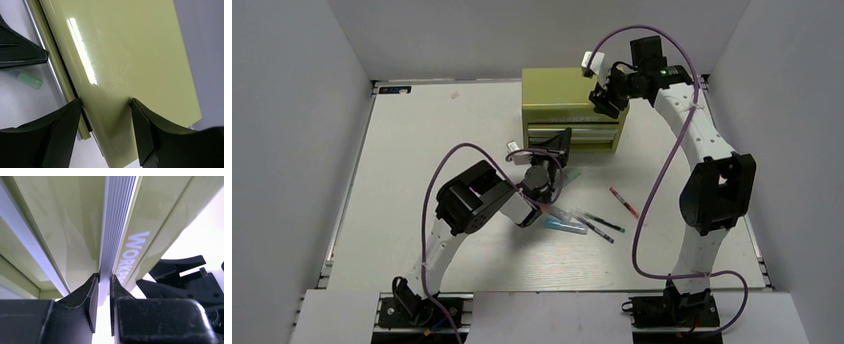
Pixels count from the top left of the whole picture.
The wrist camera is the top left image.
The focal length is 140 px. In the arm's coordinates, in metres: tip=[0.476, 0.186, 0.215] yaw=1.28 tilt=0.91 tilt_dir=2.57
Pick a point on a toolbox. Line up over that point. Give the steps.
Toolbox: pixel (122, 52)
Going straight down, the gripper lands at: (106, 101)
Error right in the image ≈ 0.015 m
Error up in the image ≈ 0.052 m
Image right, in the arm's axes = (cos(yaw), sin(yaw)) = (cos(1.28), sin(1.28)) = (0.287, 0.958)
Image up, in the arm's axes = (-sin(yaw), cos(yaw)) = (-0.958, 0.287)
Move = error right * image right + error up * image up = 0.015 * (0.287, 0.958) + 0.052 * (-0.958, 0.287) = (-0.046, 0.029) m
New position = tip + move = (0.476, 0.186) + (-0.046, 0.029) = (0.430, 0.215) m
Length of the move = sqrt((-0.046)^2 + 0.029^2) = 0.054 m
Already lined up (within 0.02 m)? 0.054 >= 0.02, so no
